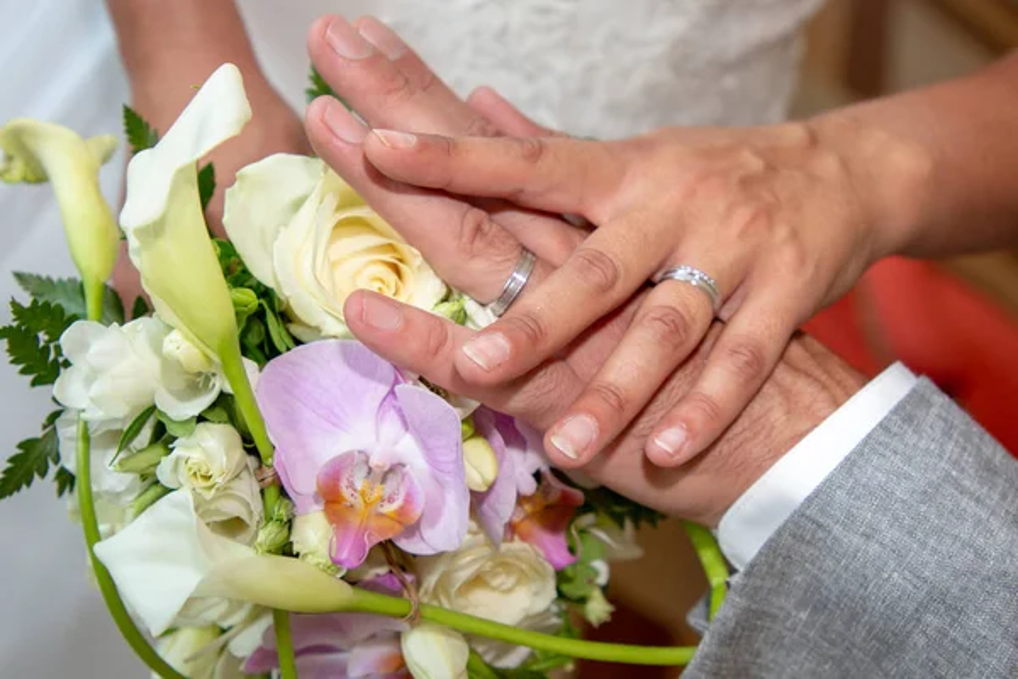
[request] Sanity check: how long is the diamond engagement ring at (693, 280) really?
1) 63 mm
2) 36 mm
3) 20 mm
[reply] 3) 20 mm
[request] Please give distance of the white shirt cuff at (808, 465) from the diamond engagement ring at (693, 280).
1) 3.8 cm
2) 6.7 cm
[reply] 2) 6.7 cm
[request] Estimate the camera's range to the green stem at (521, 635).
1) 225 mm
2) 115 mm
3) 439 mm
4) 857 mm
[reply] 3) 439 mm
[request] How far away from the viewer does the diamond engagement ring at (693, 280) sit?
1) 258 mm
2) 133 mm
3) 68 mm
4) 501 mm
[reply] 4) 501 mm
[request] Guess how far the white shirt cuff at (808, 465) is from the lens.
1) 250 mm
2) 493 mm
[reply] 2) 493 mm
